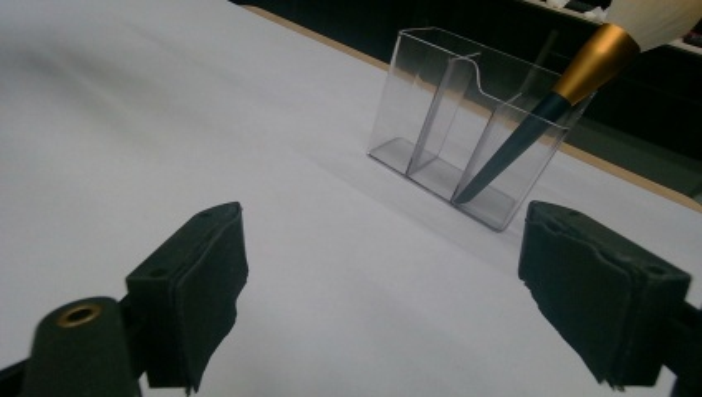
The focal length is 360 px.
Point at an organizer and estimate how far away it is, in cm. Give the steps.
Location: (461, 91)
Edges: (389, 70), (546, 165)
Size in pixels = sqrt((546 - 389)**2 + (165 - 70)**2) = 184 px
Actual size ~ 12.5 cm
Depth = focal length * actual size / size in pixels = 360 * 12.5 / 184 = 24.5 cm
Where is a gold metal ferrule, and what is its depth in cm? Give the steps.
Location: (610, 48)
Edges: (580, 51), (608, 79)
Size in pixels = sqrt((608 - 580)**2 + (79 - 51)**2) = 40 px
Actual size ~ 2.5 cm
Depth = focal length * actual size / size in pixels = 360 * 2.5 / 40 = 22.5 cm
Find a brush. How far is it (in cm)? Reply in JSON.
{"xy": [644, 22], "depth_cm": 20.4}
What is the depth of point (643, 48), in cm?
21.6
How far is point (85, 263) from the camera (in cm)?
17.1
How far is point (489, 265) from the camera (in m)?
0.233
